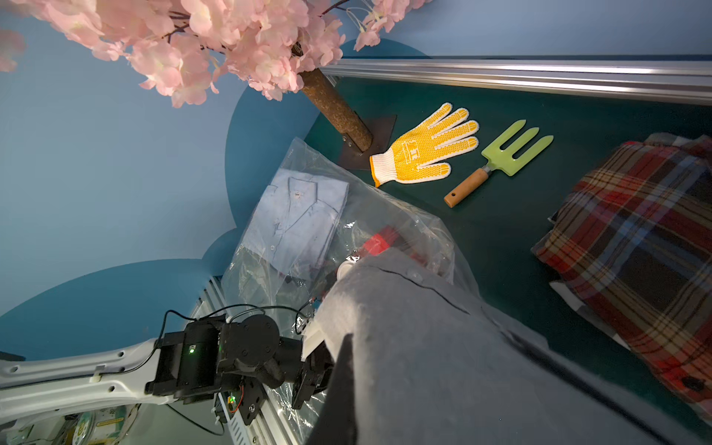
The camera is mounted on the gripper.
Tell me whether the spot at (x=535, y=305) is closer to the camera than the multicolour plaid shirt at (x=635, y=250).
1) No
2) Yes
1)
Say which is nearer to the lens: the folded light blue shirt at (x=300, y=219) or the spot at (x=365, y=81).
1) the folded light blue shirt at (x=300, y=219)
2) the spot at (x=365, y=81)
1)
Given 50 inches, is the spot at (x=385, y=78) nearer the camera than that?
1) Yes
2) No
1)
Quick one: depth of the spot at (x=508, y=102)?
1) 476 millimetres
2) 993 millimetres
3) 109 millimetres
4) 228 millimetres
1)
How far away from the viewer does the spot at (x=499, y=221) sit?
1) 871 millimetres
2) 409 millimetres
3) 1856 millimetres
2)
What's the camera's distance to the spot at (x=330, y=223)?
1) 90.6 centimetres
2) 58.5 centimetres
2)
